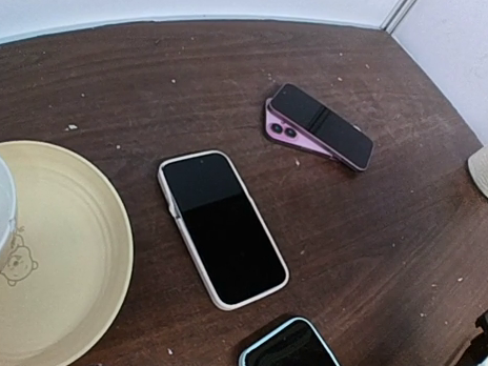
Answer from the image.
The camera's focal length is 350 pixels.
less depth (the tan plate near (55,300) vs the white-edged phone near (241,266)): the tan plate
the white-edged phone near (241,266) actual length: 152 millimetres
